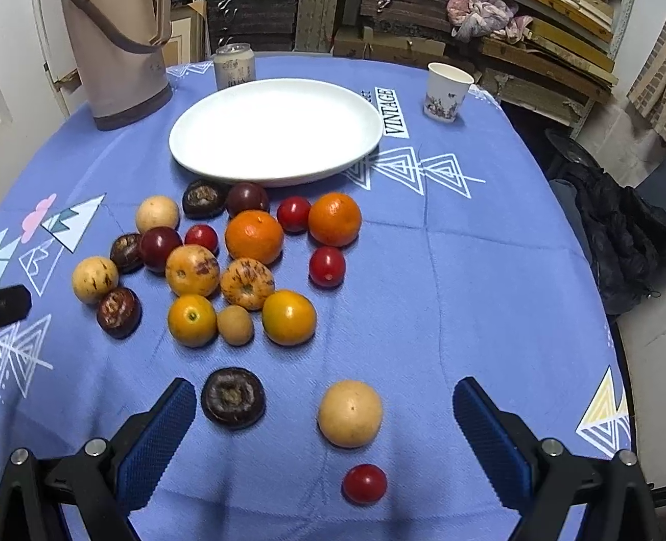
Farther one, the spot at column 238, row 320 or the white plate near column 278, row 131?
white plate near column 278, row 131

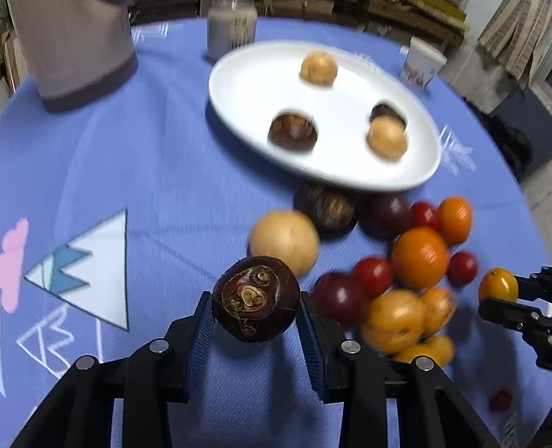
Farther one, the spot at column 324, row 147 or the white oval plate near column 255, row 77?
white oval plate near column 255, row 77

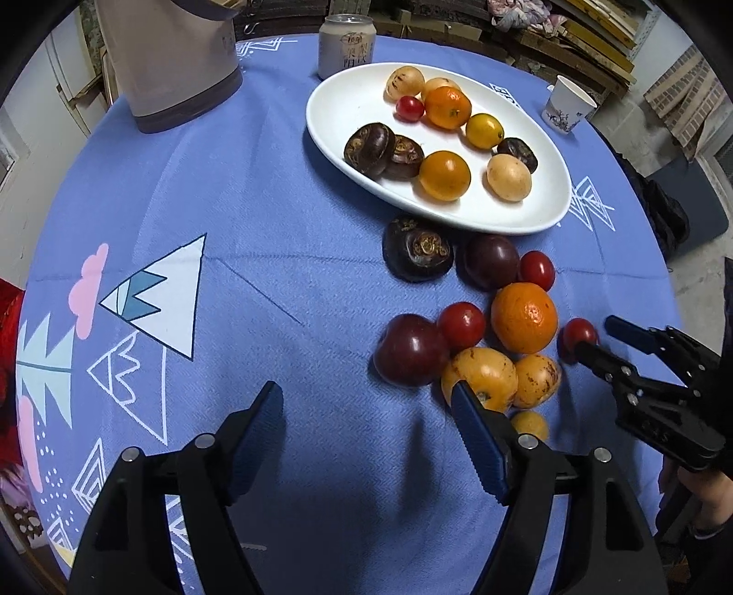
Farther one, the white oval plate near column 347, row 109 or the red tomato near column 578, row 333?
white oval plate

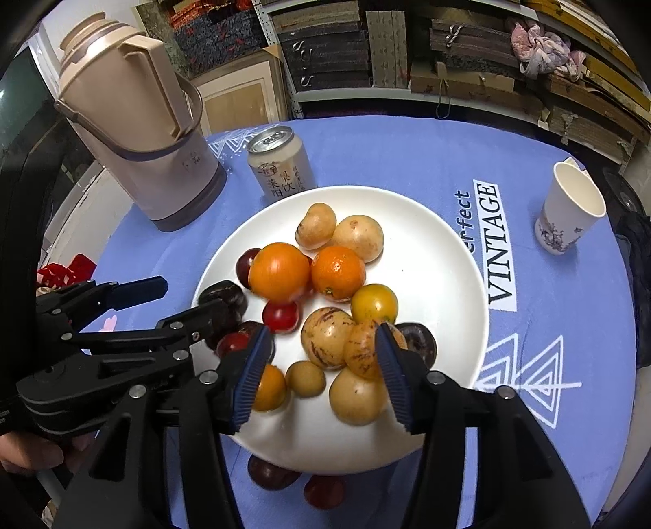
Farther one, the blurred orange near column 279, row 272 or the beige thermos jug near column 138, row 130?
beige thermos jug

